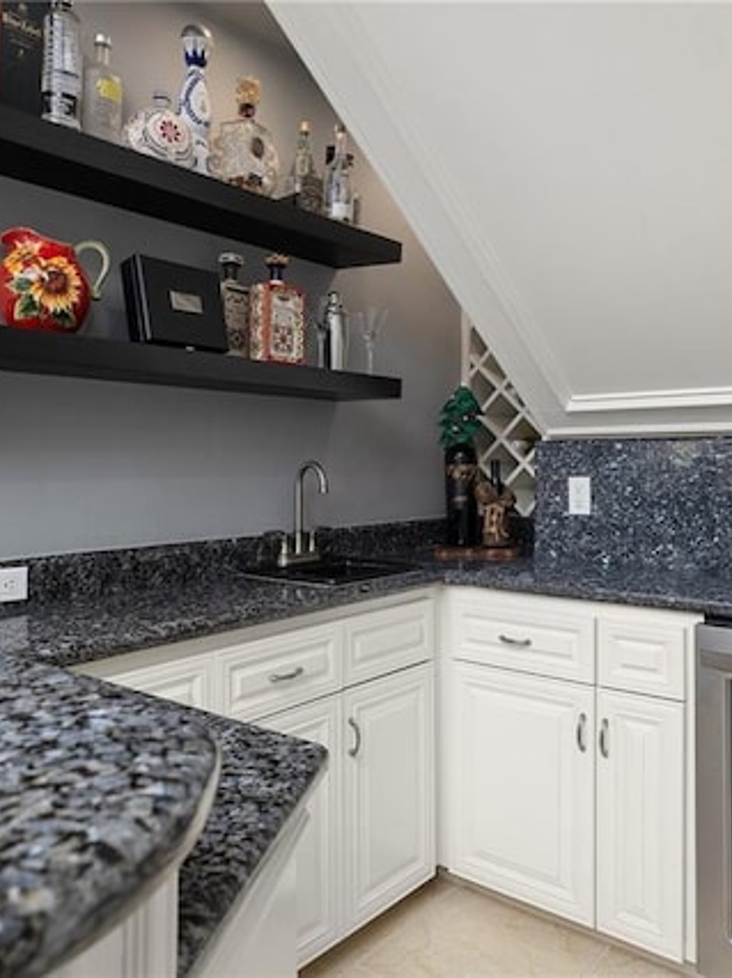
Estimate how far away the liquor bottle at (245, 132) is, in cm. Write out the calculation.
Opposite edges: (251, 77), (247, 189)
True size ≈ 30.3 cm
Size in pixels = √((251 − 247)² + (189 − 77)²) = 112 px
Focal length ≈ 790 px
Depth = focal length × true size ÷ size in pixels = 790 × 30.3 ÷ 112 = 213.7 cm
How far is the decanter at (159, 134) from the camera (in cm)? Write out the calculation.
Opposite edges: (159, 92), (159, 159)
True size ≈ 16.2 cm
Size in pixels = 159 − 92 = 67 px
Depth = focal length × true size ÷ size in pixels = 790 × 16.2 ÷ 67 = 191.0 cm
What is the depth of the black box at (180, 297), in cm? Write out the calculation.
Opposite edges: (124, 303), (224, 303)
True size ≈ 24.5 cm
Size in pixels = 224 − 124 = 100 px
Depth = focal length × true size ÷ size in pixels = 790 × 24.5 ÷ 100 = 193.6 cm
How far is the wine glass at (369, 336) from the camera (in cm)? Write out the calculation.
Opposite edges: (370, 306), (363, 372)
True size ≈ 21.8 cm
Size in pixels = √((370 − 363)² + (372 − 306)²) = 66 px
Depth = focal length × true size ÷ size in pixels = 790 × 21.8 ÷ 66 = 260.9 cm
